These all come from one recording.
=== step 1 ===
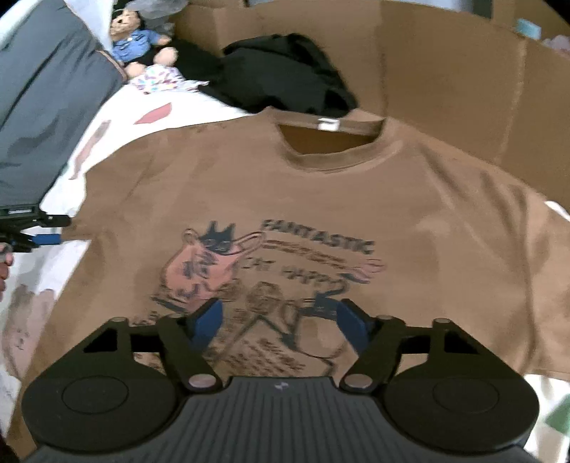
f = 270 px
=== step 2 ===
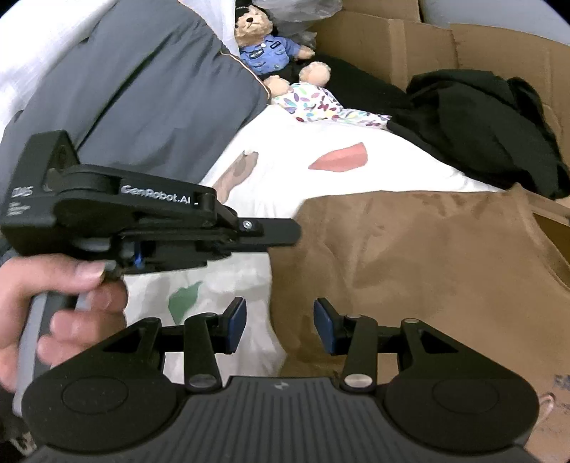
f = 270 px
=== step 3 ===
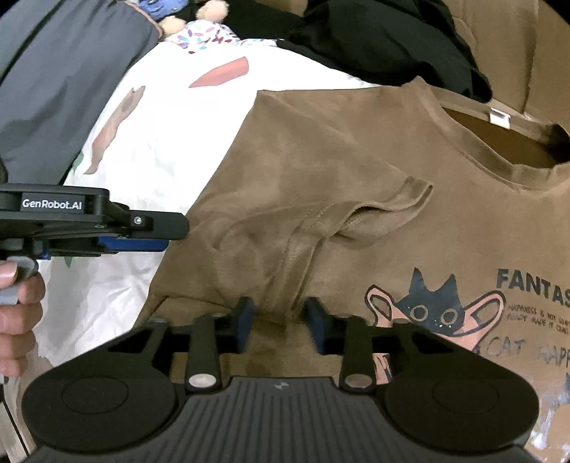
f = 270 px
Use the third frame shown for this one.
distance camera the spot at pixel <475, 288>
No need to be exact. 14 cm.
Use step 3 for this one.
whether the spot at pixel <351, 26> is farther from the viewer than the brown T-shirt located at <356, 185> Yes.
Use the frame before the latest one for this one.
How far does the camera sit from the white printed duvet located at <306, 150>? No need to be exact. 37 cm.
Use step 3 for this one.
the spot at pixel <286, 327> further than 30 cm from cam No.
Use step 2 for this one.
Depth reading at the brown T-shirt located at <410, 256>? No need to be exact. 24 cm.
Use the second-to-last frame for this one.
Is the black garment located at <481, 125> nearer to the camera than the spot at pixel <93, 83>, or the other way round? The black garment located at <481, 125>.
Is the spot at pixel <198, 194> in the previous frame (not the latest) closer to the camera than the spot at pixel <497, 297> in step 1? Yes.
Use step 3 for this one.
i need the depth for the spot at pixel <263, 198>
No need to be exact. 21 cm.
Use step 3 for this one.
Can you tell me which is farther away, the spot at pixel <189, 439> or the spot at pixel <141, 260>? The spot at pixel <141, 260>.
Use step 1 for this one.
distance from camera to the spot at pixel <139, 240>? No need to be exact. 31 cm.
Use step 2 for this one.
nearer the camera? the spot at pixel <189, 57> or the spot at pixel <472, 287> The spot at pixel <472, 287>.
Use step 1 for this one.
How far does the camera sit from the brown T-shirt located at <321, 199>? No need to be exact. 29 cm.
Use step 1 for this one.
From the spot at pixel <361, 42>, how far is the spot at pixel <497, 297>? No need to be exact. 42 cm.
